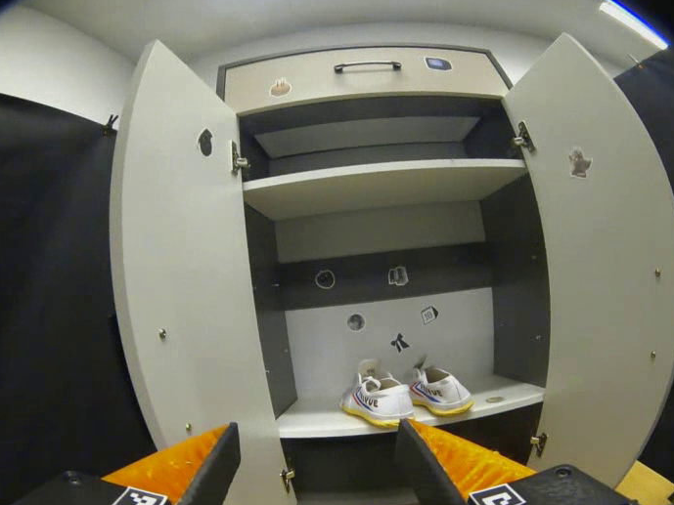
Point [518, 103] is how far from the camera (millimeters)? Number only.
404

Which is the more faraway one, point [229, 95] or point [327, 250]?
point [327, 250]

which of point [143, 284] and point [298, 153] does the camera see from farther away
point [298, 153]

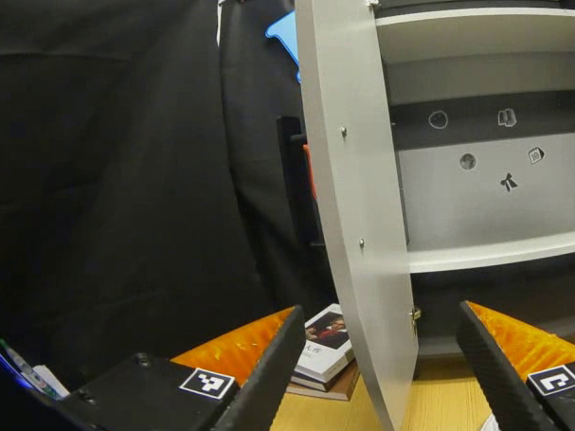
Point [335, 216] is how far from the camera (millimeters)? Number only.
195

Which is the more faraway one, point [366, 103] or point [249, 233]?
point [249, 233]

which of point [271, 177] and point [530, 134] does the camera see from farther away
point [271, 177]

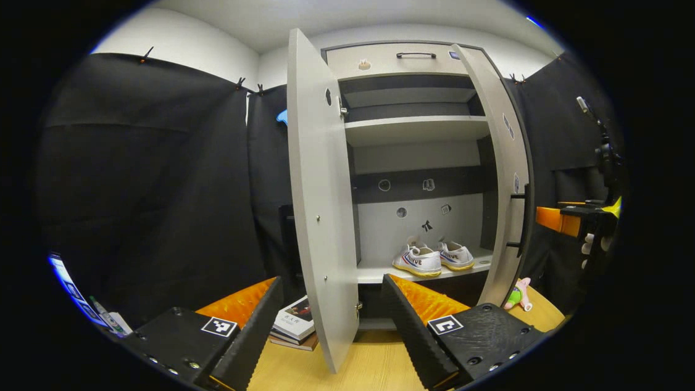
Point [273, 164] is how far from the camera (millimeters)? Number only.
1026

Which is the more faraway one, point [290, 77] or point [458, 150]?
point [458, 150]

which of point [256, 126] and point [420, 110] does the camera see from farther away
point [256, 126]

